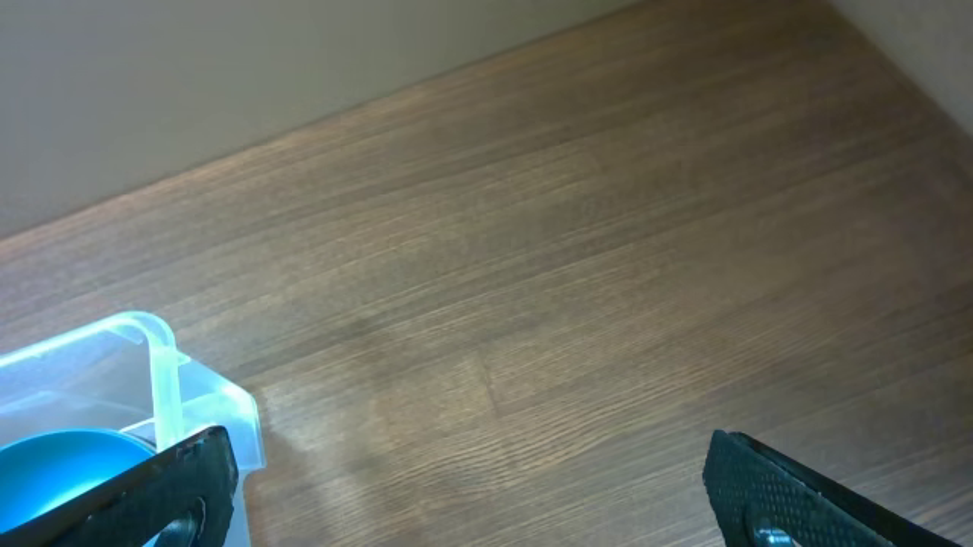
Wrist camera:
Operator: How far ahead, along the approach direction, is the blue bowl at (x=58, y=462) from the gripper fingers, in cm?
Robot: Looks like 17.3 cm.
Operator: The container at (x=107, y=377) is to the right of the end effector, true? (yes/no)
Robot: No.
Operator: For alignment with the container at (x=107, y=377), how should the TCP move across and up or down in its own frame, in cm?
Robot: Move the gripper 24.5 cm left and 12.3 cm down.
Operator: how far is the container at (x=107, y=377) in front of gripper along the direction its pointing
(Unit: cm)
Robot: Estimated 18.6 cm.
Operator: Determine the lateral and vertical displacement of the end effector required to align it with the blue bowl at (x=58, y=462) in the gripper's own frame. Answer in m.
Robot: Aligning the claw with the blue bowl at (x=58, y=462) in the tool frame takes 0.288 m left and 0.184 m down.
